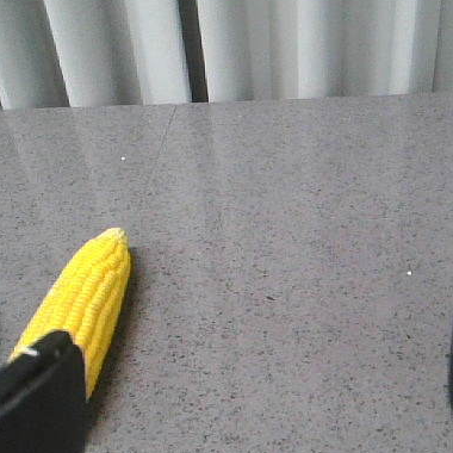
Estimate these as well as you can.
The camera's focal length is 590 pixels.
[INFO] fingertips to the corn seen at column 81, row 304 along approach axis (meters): 0.226
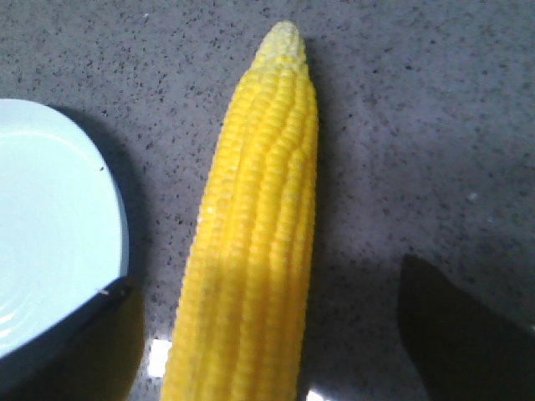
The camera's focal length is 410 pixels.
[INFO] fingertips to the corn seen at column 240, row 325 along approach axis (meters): 0.022
